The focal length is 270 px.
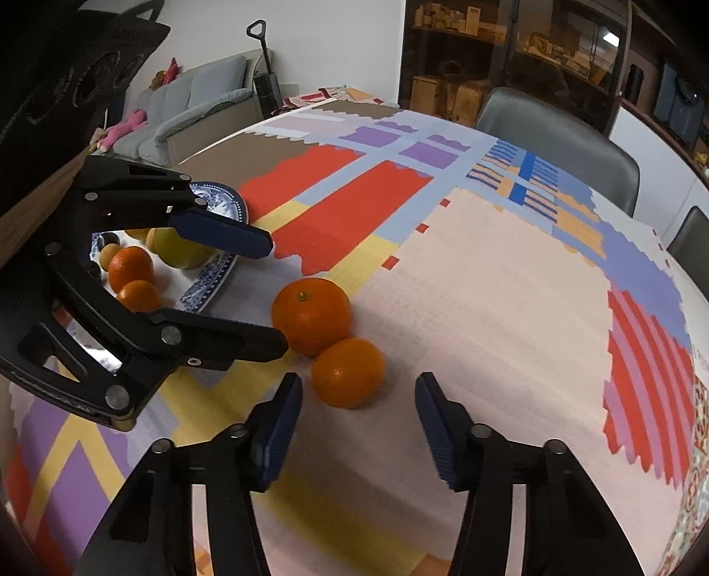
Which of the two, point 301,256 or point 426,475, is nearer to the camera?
point 426,475

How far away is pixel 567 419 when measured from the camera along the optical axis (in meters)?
0.120

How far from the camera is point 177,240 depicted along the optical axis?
145mm

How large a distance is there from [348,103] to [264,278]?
19.18 inches

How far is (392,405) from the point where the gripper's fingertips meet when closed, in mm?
21

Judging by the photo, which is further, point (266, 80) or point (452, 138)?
point (266, 80)

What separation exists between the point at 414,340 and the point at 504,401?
64 millimetres

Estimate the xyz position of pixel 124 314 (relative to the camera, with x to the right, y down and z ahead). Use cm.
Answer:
(-7.2, 0.3, 6.1)

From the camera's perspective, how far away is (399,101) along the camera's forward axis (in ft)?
3.073

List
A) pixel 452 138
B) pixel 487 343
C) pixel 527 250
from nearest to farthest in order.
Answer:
pixel 487 343, pixel 527 250, pixel 452 138

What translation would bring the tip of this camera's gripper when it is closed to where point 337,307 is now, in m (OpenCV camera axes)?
(-0.011, -0.036, 0.001)

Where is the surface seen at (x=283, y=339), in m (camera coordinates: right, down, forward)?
(-0.030, 0.013, 0.105)

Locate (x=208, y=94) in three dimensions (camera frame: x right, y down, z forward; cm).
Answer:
(-120.1, -169.2, 144.2)

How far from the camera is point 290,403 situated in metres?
0.098

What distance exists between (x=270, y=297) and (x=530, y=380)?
169 millimetres

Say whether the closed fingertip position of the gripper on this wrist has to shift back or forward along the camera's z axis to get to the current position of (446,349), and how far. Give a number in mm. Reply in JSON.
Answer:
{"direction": "forward", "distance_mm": 19}

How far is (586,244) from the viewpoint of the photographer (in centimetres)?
21.8

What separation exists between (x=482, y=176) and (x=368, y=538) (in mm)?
350

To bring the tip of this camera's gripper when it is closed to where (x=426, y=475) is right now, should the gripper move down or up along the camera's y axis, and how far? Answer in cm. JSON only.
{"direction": "down", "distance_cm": 4.5}

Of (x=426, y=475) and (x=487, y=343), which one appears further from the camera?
(x=487, y=343)

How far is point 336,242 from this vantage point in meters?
0.196

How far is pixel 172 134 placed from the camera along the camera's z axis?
1.104 meters

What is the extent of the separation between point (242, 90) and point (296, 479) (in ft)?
6.960

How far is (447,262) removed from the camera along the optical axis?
7.38 inches

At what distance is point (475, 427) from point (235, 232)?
0.138 m

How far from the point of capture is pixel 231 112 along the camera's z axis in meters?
1.351

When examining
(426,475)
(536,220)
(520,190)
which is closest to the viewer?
(426,475)
